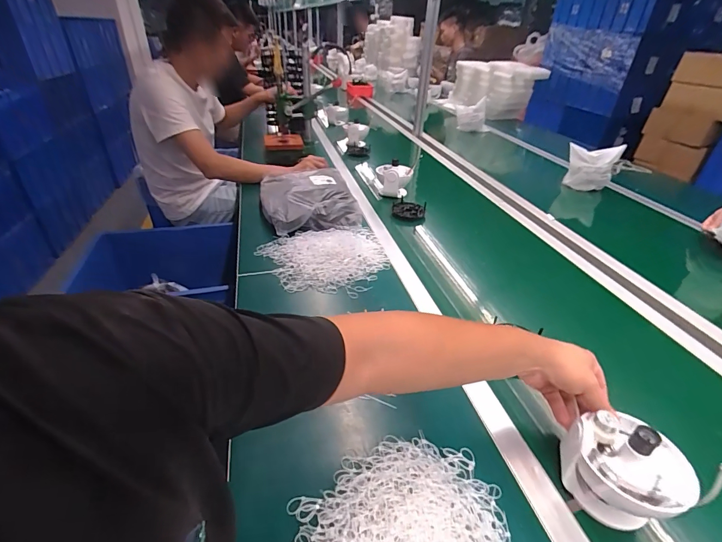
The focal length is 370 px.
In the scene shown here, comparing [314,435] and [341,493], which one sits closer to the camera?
[341,493]

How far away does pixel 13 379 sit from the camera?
0.173 metres

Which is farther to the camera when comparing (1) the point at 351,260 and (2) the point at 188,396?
(1) the point at 351,260

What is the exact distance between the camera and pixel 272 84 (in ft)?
4.665

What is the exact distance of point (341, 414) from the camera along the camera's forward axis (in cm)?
52.5

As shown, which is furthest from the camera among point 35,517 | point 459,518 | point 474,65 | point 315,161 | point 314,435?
point 474,65

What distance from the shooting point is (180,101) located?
106.2 cm

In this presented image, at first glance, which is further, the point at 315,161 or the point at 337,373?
the point at 315,161

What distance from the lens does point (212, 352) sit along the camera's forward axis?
0.247m

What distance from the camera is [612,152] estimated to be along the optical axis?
122.3 centimetres

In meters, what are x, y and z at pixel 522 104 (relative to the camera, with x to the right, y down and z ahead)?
(0.964, -0.993, 2.198)

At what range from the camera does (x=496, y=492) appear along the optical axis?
442mm

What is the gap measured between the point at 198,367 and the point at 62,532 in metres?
0.093

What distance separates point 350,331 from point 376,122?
6.034 ft

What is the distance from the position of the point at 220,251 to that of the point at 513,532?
3.945 feet

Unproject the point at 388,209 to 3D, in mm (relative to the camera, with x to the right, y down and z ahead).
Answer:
(84, -189, 1126)

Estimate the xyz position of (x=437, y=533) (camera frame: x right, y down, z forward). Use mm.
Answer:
(78, 268, 378)

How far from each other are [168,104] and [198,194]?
362 millimetres

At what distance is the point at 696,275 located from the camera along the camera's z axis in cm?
100.9

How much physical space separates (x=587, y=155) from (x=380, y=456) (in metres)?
1.223

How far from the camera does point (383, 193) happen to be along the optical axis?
1.186 m

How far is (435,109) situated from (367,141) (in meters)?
1.112

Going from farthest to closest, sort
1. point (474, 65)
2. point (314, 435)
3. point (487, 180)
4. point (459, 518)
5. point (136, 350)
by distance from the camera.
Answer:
point (474, 65), point (487, 180), point (314, 435), point (459, 518), point (136, 350)
